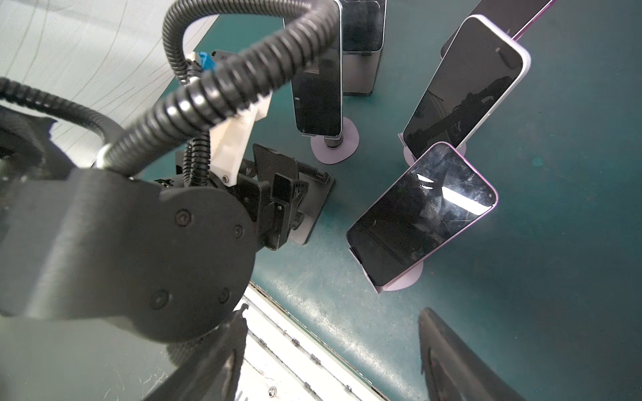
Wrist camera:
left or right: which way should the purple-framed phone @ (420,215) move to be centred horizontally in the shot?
left
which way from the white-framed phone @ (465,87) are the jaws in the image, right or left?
left
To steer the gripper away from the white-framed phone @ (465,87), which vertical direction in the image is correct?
down
